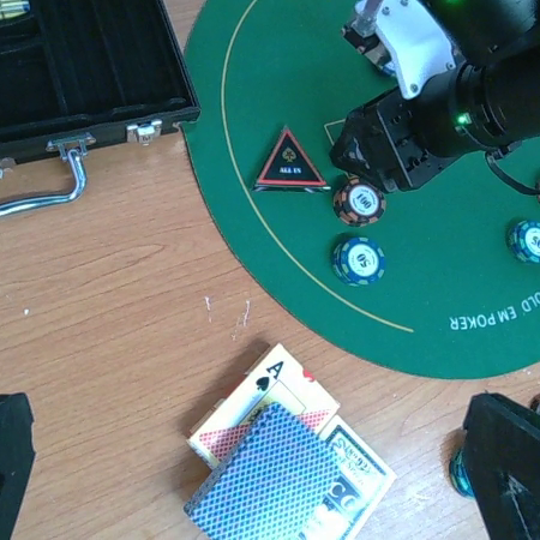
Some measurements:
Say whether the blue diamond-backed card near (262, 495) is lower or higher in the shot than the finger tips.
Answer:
Lower.
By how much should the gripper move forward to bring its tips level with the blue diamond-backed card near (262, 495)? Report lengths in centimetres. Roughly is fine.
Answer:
Roughly 13 centimetres.
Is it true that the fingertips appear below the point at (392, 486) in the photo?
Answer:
No.
